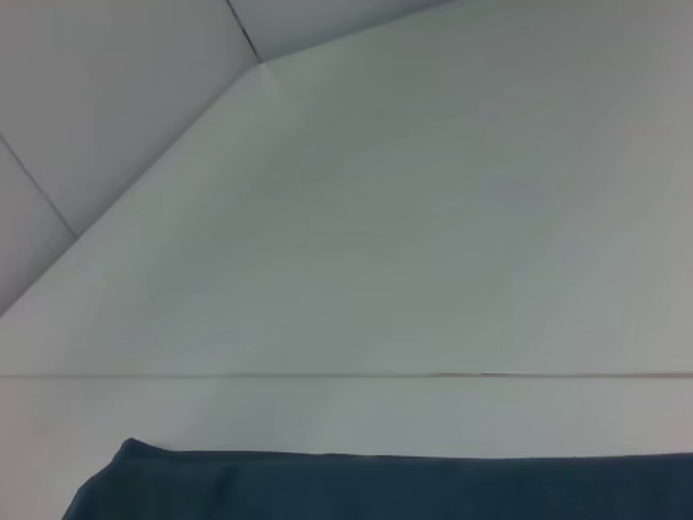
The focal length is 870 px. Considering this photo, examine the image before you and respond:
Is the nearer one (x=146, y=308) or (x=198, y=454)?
(x=198, y=454)

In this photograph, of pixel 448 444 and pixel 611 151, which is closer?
pixel 448 444

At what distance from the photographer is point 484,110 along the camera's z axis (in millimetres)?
731

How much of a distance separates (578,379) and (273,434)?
0.586 feet

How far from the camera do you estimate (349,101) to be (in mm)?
909

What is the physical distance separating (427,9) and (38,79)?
1.482ft

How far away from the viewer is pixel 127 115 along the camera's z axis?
3.452 feet

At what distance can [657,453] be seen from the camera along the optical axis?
0.369 meters

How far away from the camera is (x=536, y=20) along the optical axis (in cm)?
83.9

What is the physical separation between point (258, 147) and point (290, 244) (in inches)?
10.26

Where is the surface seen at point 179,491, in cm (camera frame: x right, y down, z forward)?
(-9.7, 13.5, 50.4)

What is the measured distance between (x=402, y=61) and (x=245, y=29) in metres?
0.344

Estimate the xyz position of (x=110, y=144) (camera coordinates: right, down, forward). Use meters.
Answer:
(-0.281, -0.137, 1.031)

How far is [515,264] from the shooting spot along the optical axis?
52.8cm

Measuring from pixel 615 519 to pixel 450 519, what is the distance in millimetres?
72

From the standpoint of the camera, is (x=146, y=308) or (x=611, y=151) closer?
(x=611, y=151)

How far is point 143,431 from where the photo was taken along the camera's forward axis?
0.577 meters

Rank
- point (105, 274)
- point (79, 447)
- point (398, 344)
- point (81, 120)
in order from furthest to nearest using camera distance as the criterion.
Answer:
1. point (81, 120)
2. point (105, 274)
3. point (79, 447)
4. point (398, 344)

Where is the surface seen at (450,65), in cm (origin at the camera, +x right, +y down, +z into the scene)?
(10.0, -18.9, 85.4)

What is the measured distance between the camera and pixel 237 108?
1.089 metres

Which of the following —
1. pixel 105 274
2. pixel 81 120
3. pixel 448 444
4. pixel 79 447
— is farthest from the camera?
pixel 81 120

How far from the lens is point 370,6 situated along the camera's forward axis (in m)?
1.069

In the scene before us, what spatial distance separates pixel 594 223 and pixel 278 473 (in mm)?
234
